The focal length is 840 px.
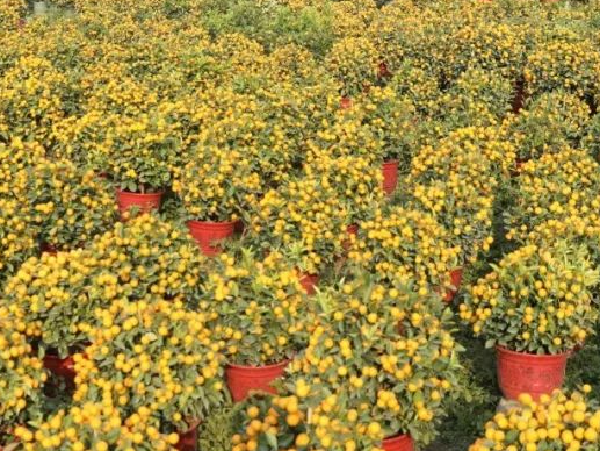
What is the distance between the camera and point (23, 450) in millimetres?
4187

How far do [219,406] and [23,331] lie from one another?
133cm

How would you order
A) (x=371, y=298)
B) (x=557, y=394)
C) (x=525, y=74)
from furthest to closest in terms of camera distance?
1. (x=525, y=74)
2. (x=371, y=298)
3. (x=557, y=394)

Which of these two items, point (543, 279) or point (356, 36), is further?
point (356, 36)

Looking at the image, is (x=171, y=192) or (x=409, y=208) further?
(x=171, y=192)

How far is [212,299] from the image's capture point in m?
5.62

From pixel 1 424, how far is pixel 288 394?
5.54 feet

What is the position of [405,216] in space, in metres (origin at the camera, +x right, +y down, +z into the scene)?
(0.78, -0.07, 6.23)

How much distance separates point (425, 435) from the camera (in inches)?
196

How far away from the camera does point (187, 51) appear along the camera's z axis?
36.9 feet

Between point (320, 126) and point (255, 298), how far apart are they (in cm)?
392

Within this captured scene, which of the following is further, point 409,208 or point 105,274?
point 409,208

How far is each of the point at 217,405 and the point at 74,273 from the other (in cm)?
130

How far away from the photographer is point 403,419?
492 centimetres

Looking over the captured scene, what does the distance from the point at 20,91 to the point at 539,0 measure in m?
12.1

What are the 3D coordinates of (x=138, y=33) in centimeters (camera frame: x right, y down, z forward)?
(-255, -304, 1315)

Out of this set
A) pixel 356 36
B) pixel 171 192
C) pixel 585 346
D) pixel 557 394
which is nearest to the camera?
pixel 557 394

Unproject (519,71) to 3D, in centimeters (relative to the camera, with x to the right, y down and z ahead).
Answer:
(293, -206, 1113)

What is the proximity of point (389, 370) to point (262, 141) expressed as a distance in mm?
4109

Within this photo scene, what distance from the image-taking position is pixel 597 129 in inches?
345

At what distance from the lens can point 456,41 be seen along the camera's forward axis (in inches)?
456

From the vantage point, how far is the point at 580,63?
1048cm

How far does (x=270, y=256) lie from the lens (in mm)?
5651
